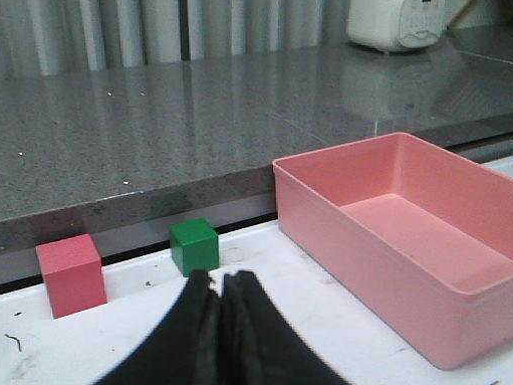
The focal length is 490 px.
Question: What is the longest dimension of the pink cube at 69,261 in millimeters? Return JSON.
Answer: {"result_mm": 82}

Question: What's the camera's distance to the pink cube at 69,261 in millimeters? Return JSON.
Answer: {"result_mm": 533}

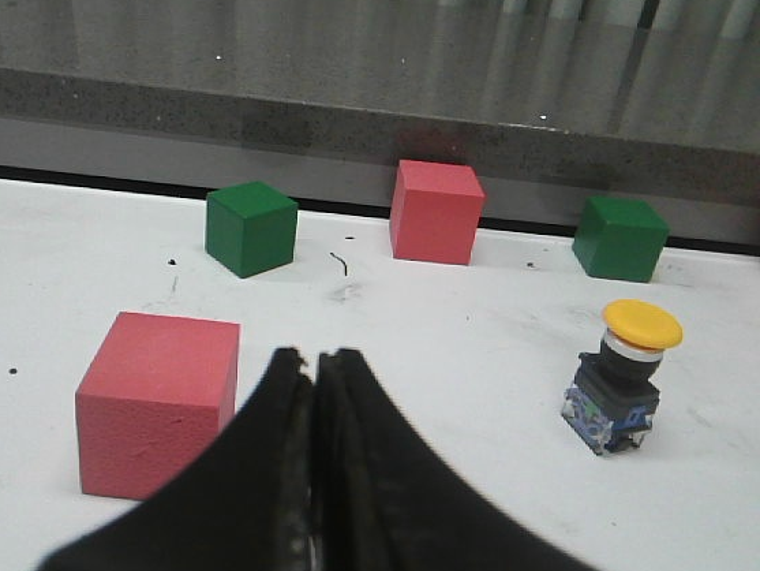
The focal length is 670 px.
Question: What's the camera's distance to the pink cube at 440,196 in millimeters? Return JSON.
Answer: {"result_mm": 495}

